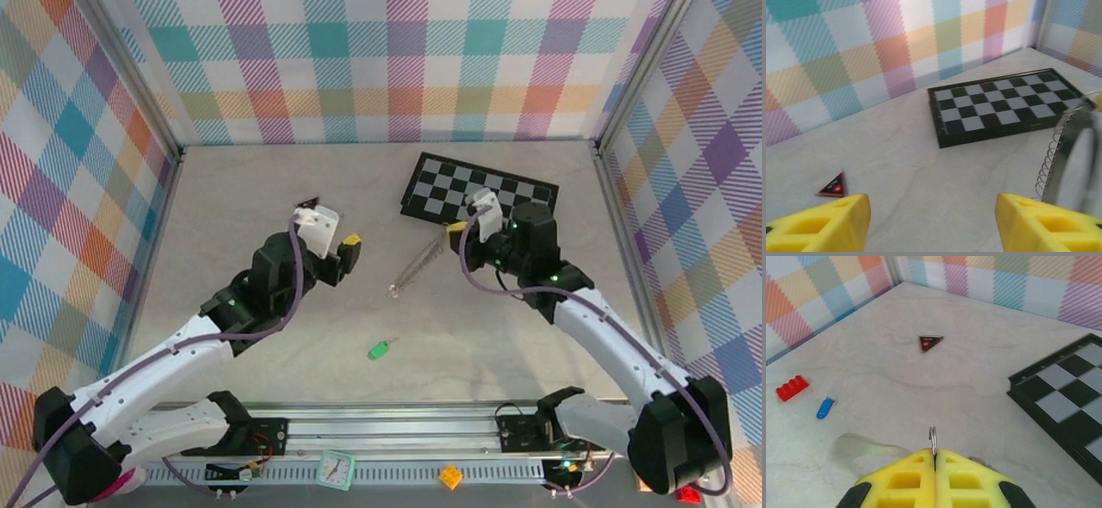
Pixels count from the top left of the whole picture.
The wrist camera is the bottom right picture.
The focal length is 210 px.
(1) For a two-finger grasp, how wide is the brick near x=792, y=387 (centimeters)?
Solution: ~3.6 cm.
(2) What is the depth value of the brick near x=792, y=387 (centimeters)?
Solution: ~47.5 cm.
